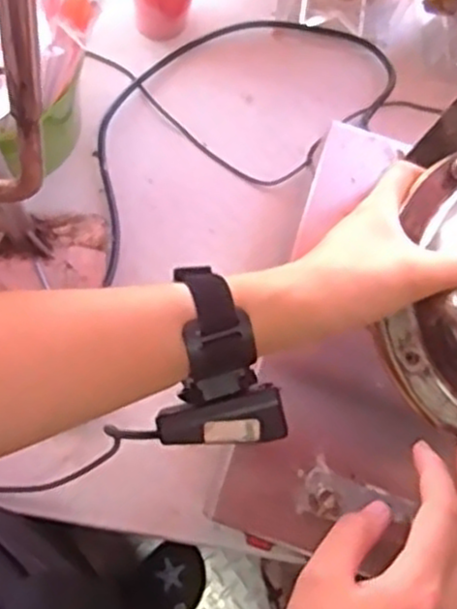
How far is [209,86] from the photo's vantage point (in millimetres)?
730

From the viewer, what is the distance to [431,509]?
37.2 centimetres

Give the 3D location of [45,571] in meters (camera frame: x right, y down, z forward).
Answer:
(-0.110, 0.158, 0.466)

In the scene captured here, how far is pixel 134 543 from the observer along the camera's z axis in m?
1.39

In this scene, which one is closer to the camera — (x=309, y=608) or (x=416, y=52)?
(x=309, y=608)

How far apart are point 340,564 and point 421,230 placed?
0.19m

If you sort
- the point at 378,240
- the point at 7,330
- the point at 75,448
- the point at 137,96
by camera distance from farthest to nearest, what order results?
the point at 137,96, the point at 75,448, the point at 378,240, the point at 7,330

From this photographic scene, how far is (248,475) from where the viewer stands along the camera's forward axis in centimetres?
70.9

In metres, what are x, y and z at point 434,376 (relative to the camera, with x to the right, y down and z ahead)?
(0.114, 0.038, 0.438)

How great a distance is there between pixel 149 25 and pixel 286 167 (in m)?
0.19

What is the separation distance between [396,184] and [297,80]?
0.32m

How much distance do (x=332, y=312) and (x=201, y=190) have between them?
33.5 cm

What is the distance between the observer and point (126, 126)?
70.8 cm

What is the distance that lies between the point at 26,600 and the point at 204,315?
20.1 cm

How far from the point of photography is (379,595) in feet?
1.18

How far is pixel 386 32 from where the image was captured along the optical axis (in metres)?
0.76

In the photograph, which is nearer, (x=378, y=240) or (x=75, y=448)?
(x=378, y=240)

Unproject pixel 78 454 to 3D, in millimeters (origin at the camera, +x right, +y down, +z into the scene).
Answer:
(-128, 125, 649)

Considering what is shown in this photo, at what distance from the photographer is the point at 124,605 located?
4.334 feet

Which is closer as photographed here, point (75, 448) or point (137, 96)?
point (75, 448)

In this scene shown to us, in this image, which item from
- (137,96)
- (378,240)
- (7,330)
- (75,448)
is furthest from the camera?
(137,96)

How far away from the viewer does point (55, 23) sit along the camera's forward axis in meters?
0.46
